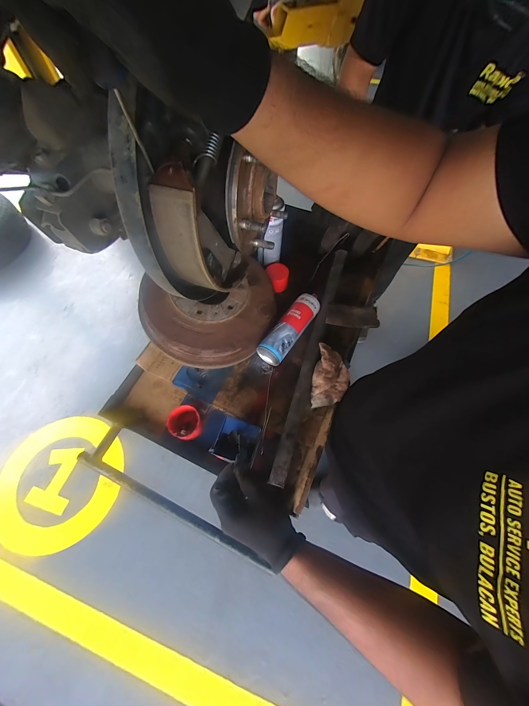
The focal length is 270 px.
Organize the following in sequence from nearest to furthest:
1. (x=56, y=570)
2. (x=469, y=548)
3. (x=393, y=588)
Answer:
(x=469, y=548)
(x=393, y=588)
(x=56, y=570)

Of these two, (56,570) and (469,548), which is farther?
(56,570)

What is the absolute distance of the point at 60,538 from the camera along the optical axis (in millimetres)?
1333

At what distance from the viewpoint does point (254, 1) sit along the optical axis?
739 mm

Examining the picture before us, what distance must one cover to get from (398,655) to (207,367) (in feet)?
1.727

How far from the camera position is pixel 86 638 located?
1095 mm

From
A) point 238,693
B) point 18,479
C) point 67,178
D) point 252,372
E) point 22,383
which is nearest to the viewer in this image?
point 67,178

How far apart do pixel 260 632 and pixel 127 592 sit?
0.602m

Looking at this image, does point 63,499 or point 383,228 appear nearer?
point 383,228

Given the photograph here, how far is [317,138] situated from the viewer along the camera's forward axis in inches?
8.03

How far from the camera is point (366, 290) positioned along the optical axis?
76.7 centimetres

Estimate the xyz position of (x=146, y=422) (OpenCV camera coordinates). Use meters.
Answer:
(-0.267, 0.157, 0.599)

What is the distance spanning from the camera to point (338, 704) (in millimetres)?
978

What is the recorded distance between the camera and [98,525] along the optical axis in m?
1.335

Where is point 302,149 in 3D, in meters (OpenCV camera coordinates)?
(0.029, -0.159, 0.207)

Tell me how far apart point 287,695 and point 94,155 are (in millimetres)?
1684

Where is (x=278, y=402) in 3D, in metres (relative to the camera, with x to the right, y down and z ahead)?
(0.032, 0.114, 0.607)

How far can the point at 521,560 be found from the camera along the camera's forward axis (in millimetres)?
157

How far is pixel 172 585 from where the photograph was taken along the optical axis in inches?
44.95

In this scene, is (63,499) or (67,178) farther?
(63,499)

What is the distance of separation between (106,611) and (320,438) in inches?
54.89

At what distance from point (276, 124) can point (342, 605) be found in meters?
0.474

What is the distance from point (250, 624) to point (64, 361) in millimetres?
1859
